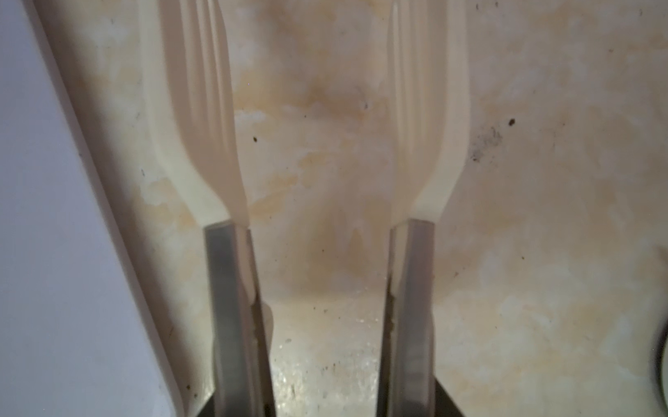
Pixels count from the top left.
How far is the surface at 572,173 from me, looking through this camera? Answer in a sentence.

Seen from the camera, the surface at 572,173 lies at a depth of 0.154m.

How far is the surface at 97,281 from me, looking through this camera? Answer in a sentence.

Seen from the camera, the surface at 97,281 lies at a depth of 0.124m.

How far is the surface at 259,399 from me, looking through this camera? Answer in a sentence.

Seen from the camera, the surface at 259,399 lies at a depth of 0.057m.

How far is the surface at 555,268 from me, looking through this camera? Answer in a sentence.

Seen from the camera, the surface at 555,268 lies at a depth of 0.154m.

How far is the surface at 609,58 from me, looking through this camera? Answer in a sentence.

Seen from the camera, the surface at 609,58 lies at a depth of 0.155m.

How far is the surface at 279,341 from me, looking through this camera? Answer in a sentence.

Seen from the camera, the surface at 279,341 lies at a depth of 0.139m.

